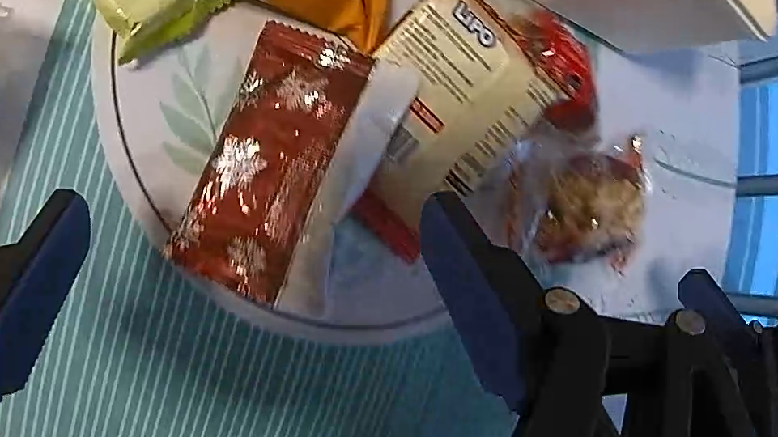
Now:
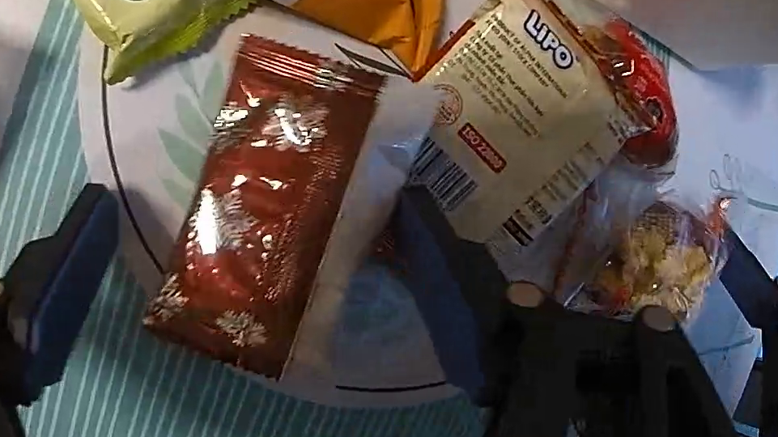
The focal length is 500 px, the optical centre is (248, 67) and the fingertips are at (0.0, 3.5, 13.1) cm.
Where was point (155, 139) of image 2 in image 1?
[157, 111]
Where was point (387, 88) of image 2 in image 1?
[377, 68]
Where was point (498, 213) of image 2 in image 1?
[439, 166]
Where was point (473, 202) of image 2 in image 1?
[417, 158]
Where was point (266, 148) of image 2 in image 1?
[279, 109]
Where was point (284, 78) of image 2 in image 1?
[296, 55]
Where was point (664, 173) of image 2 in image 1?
[589, 138]
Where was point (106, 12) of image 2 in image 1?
[119, 5]
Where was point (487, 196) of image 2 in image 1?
[429, 152]
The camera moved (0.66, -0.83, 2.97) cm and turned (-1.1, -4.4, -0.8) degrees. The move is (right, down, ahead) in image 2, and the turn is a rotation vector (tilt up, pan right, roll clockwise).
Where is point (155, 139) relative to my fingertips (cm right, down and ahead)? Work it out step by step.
Same point in image 1: (157, 111)
Lens distortion: small
Without the rotation = (157, 111) rotated by (1.1, 4.4, 0.8) degrees = (196, 100)
Disparity in x = 196 − 155 = 41 px
Pixels from centre = 196 − 248 = -52 px
Depth = (focal length × move right − pixels from centre × move ahead) ÷ disparity = (500 × 0.66 − (-52) × 2.97) ÷ 41 = (330 − (-154.44)) ÷ 41 = 484.44 ÷ 41 = 11.8 cm
Right of the camera = (x − centre x) × depth ÷ focal length = (155 − 248) × 11.8 ÷ 500 = -2.2 cm
Down from the camera = (y − centre y) × depth ÷ focal length = (139 − 67) × 11.8 ÷ 500 = 1.7 cm
From the fingertips = (right, down, depth) − fingertips = (-2.2, 1.7, 11.8) − (0.0, 3.5, 13.1) = (-2.2, -1.8, -1.3) cm
Between the fingers? no
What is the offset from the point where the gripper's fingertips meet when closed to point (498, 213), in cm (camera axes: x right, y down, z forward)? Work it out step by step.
Same point in image 1: (439, 166)
Lens distortion: too large to triangulate
Depth ≈ 11.3 cm
Right of the camera ≈ 6.4 cm
Down from the camera ≈ 3.8 cm
From the fingertips = (right, down, depth) − fingertips = (6.4, 3.8, 11.3) − (0.0, 3.5, 13.1) = (6.4, 0.3, -1.8) cm
Between the fingers? no
